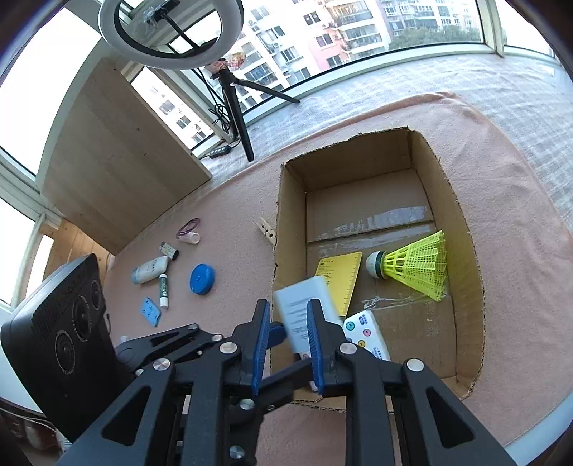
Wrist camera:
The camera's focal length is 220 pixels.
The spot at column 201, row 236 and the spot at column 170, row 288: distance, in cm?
Around 11.7 centimeters.
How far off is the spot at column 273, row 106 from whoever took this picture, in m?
I'd estimate 0.450 meters.
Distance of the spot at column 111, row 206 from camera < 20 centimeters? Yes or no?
no
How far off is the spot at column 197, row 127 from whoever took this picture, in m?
About 0.490 meters.
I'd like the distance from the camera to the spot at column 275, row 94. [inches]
The depth is 15.2 inches.
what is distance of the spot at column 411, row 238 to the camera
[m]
Close to 0.204 meters.
